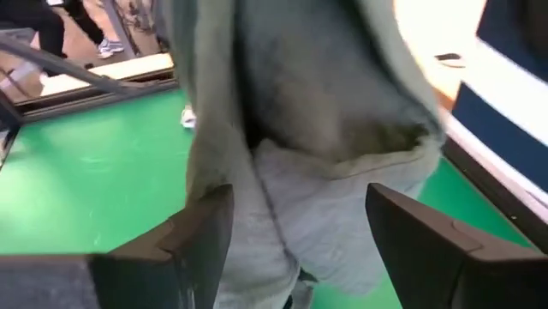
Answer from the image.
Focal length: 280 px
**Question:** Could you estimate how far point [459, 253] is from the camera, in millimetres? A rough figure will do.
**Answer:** 60

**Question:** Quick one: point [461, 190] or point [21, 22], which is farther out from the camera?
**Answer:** point [21, 22]

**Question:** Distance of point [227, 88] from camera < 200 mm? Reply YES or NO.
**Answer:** YES.

